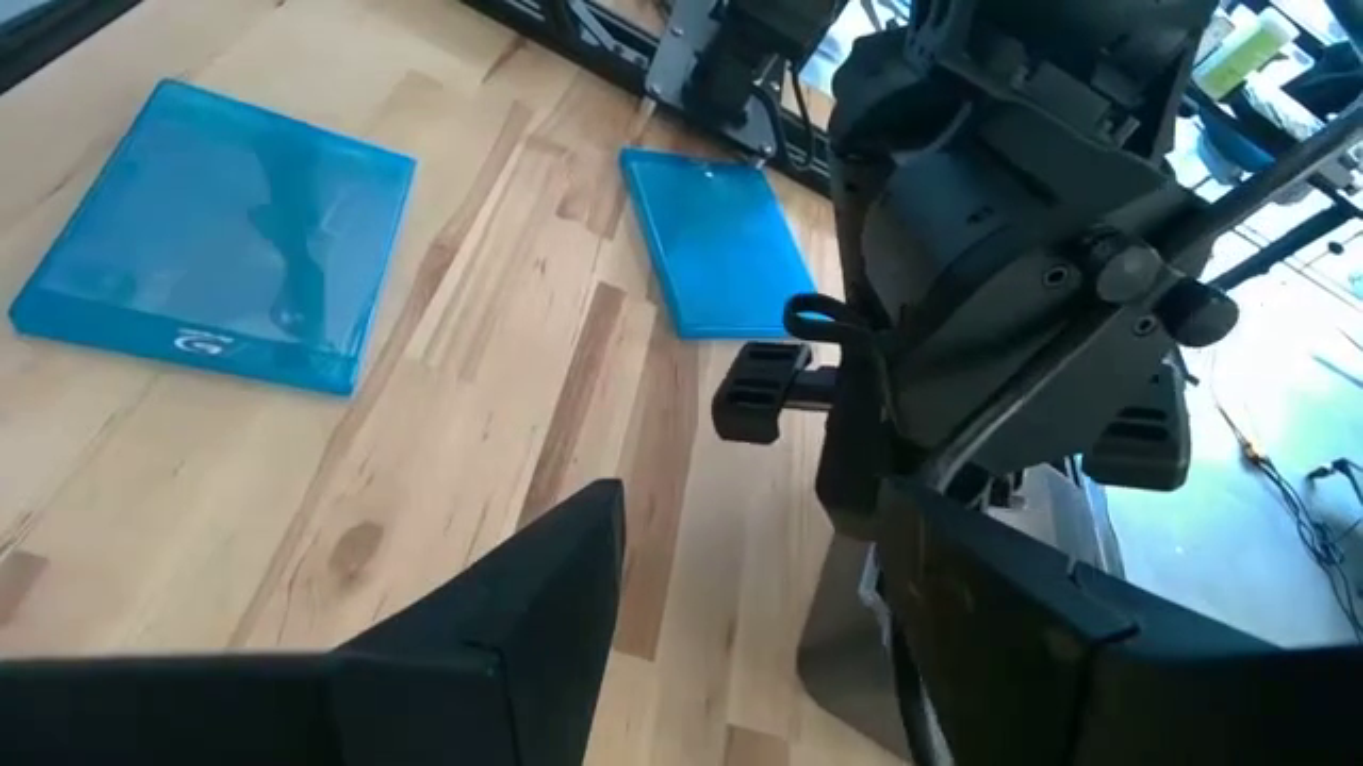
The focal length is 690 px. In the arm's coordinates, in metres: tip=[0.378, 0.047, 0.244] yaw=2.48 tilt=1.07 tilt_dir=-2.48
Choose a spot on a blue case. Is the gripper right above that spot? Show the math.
Blue case: at (216, 264)
Spot straight below the gripper: (479, 758)
Offset right in the picture ≈ -0.174 m
Offset up in the picture ≈ 0.204 m
Picture right, in the arm's axes = (cos(yaw), sin(yaw)) = (cos(2.48), sin(2.48)) = (-0.789, 0.614)
Picture up, in the arm's axes = (-sin(yaw), cos(yaw)) = (-0.614, -0.789)
Move = offset right · picture right + offset up · picture up = -0.174 · (-0.789, 0.614) + 0.204 · (-0.614, -0.789) = (0.012, -0.268) m
Goal = tip + move = (0.378, 0.047) + (0.012, -0.268) = (0.390, -0.221) m
Distance to move = √(0.012² + (-0.268)²) = 0.268 m
Lined up (within 0.02 m)? 0.268 ≥ 0.02, so no
